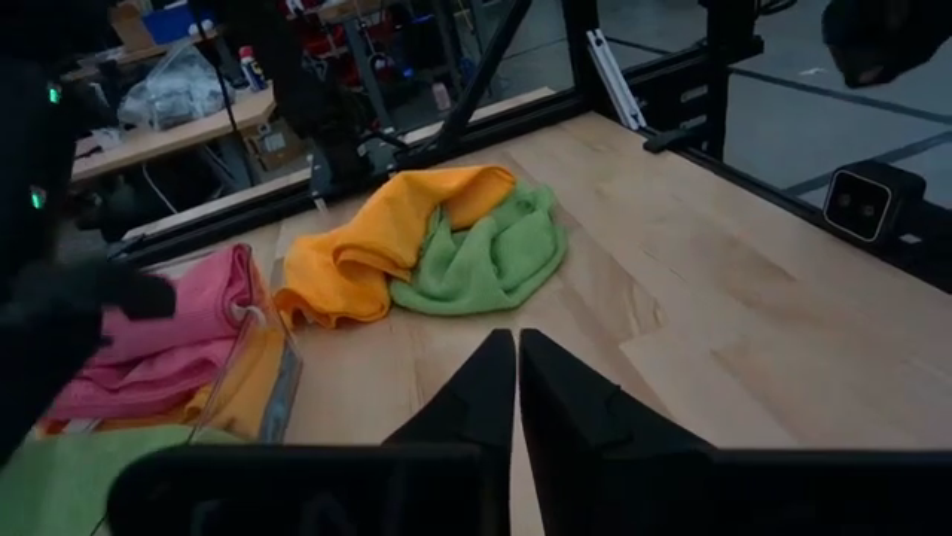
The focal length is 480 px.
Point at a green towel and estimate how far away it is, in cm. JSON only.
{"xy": [487, 265], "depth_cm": 39.5}
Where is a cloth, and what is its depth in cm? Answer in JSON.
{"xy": [342, 261], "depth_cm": 42.3}
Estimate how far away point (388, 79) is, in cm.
338.5
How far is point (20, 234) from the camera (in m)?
0.21
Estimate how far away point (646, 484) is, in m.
0.05
